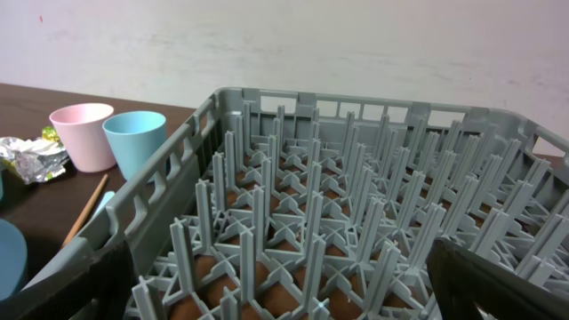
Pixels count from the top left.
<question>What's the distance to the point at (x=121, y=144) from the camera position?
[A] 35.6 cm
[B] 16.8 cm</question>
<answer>[A] 35.6 cm</answer>
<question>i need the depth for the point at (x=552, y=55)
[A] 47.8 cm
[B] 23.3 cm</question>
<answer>[A] 47.8 cm</answer>
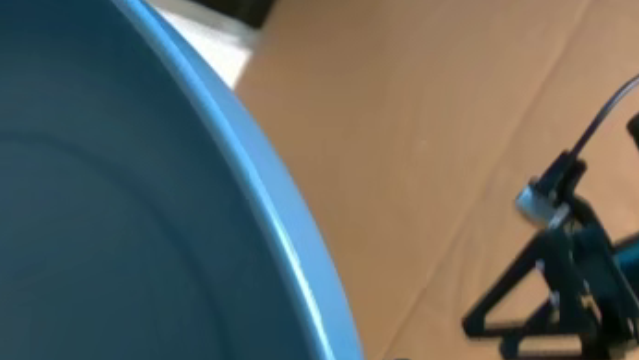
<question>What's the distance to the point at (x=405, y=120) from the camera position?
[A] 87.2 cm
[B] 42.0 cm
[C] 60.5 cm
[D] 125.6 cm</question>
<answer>[A] 87.2 cm</answer>
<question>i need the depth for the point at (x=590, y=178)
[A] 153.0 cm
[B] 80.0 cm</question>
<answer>[B] 80.0 cm</answer>
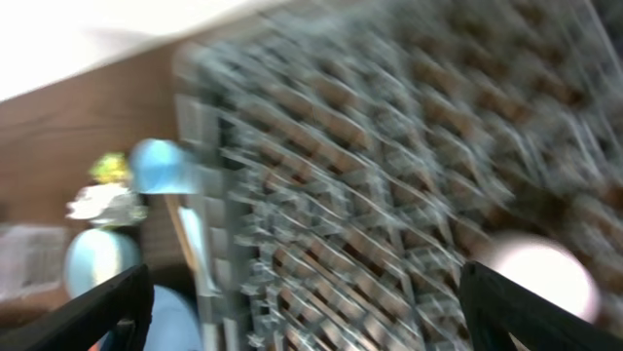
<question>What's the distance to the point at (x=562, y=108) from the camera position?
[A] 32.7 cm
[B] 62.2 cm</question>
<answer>[A] 32.7 cm</answer>
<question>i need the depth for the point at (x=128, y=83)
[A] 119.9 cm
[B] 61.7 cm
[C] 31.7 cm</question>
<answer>[B] 61.7 cm</answer>
